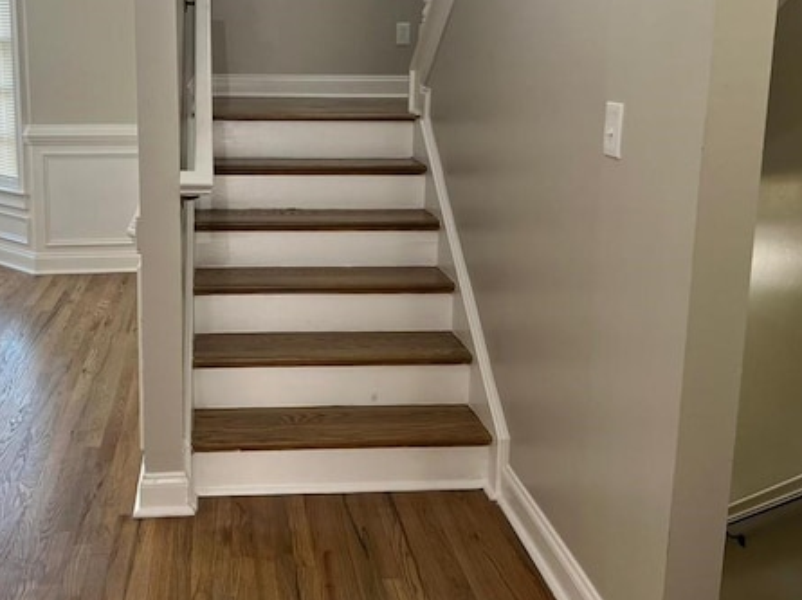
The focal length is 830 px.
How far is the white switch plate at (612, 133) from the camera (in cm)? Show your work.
Edge pixels: (615, 101), (611, 158)
Physical size ~ 12.5 cm
Size in the image = sqrt((615 - 611)**2 + (158 - 101)**2) = 57 px
Distance = focal length * physical size / size in the image = 830 * 12.5 / 57 = 182.0 cm
